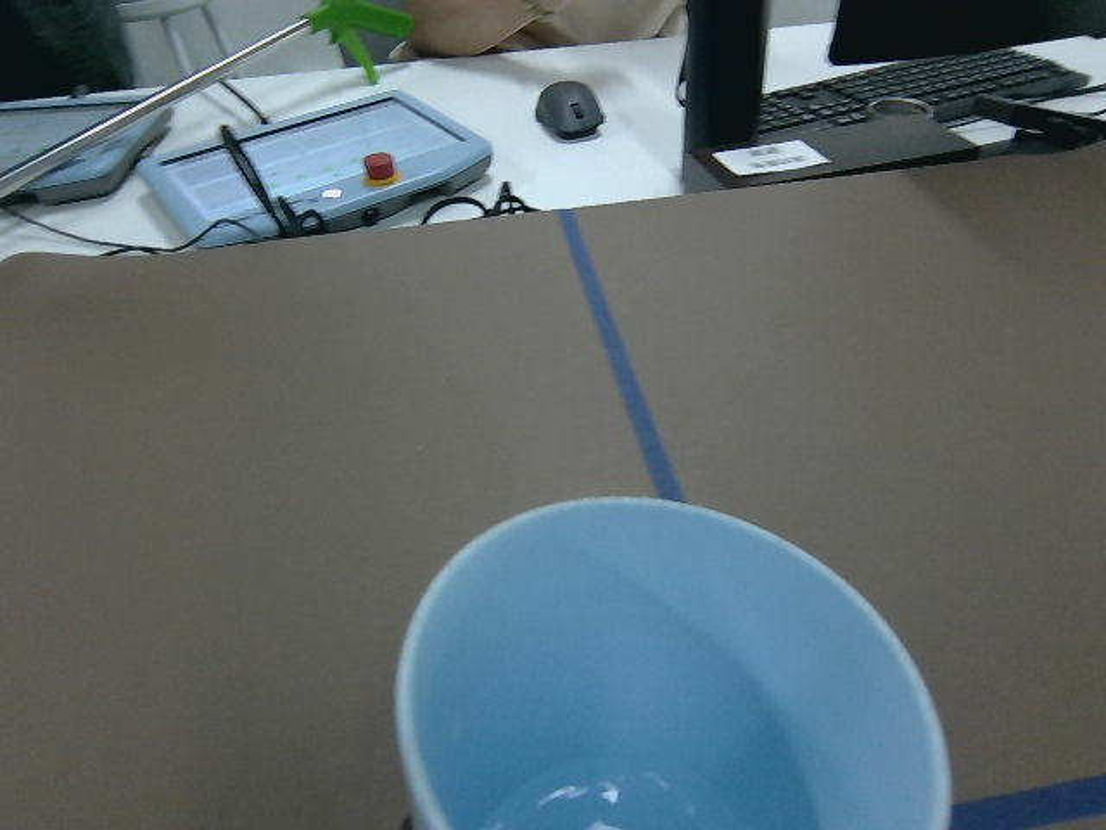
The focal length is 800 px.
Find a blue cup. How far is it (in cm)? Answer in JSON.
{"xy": [628, 664], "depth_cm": 17.9}
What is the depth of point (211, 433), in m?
0.368
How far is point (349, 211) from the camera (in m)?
0.694
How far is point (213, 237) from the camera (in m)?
0.661
